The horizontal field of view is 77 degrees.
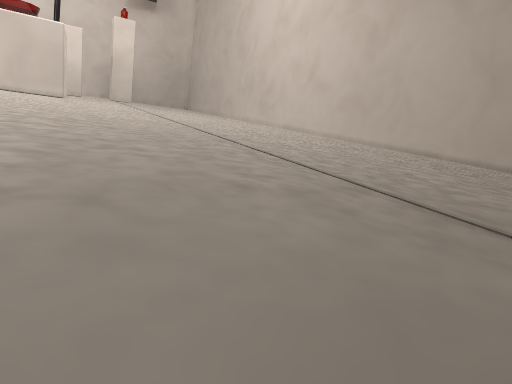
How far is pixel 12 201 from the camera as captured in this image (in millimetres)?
284

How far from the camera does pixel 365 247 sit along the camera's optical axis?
30.1cm

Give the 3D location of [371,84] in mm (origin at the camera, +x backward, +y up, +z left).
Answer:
(-2619, 879, -944)

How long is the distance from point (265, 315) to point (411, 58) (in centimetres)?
261.7

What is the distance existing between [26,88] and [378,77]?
114.78 inches

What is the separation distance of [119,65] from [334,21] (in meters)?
3.364

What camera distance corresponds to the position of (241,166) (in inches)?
25.73

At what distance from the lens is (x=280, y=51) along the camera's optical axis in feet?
12.488

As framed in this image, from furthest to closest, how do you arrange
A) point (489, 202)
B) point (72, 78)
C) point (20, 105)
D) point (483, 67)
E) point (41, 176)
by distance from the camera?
point (72, 78)
point (483, 67)
point (20, 105)
point (489, 202)
point (41, 176)

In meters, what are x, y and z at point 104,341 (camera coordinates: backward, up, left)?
(-0.140, -0.065, 0.066)

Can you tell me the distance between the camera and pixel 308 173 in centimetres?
69.4

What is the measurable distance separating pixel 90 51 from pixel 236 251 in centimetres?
700.2

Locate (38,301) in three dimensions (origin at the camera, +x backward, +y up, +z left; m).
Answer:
(-0.159, -0.054, 0.108)

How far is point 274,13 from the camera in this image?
12.912ft

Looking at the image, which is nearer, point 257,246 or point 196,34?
point 257,246

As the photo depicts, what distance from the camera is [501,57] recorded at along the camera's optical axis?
1816 millimetres

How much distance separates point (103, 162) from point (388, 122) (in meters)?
2.391

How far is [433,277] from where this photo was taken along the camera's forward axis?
0.257 m

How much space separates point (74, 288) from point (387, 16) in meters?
2.940

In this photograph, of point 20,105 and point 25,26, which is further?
point 25,26

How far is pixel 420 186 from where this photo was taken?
75.2cm

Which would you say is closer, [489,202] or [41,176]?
[41,176]

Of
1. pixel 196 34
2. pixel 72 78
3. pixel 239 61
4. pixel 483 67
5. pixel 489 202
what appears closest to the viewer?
pixel 489 202
